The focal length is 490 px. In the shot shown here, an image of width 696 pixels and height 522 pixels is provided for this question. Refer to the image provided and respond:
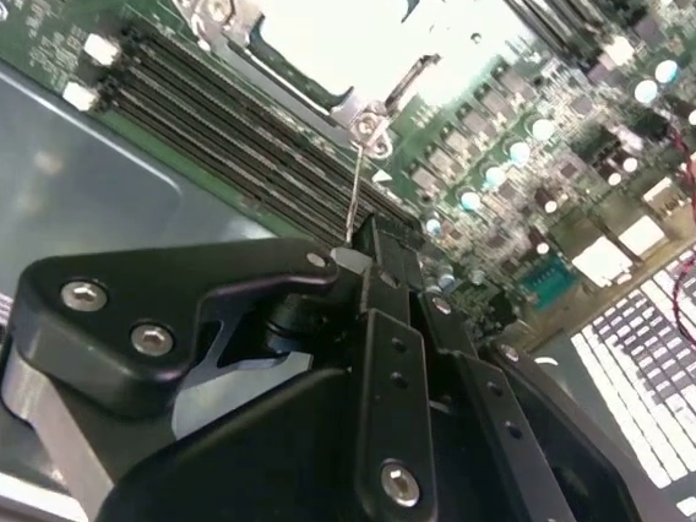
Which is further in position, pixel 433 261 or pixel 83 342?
pixel 433 261

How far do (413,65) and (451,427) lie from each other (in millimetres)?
148

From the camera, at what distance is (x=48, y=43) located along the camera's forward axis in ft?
0.62

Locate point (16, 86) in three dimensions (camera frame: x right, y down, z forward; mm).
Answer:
(-130, -69, 190)

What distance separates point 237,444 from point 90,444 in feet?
0.06

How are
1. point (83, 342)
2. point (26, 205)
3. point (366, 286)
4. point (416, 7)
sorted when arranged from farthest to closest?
1. point (26, 205)
2. point (416, 7)
3. point (366, 286)
4. point (83, 342)

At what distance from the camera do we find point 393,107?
200mm

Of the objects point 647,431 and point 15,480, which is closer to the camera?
point 15,480

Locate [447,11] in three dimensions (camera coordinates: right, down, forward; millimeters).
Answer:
(37, -93, 181)

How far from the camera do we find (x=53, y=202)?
210 millimetres

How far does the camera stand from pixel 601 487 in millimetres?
91

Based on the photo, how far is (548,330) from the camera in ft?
0.78

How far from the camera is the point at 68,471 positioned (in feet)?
0.23

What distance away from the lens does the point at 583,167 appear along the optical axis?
22.0 centimetres

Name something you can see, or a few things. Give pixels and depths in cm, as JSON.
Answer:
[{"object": "thin metal socket lever", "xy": [353, 186], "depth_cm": 22.1}]

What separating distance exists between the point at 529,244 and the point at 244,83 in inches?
6.06

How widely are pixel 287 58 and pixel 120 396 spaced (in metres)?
0.15

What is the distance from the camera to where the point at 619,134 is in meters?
0.21
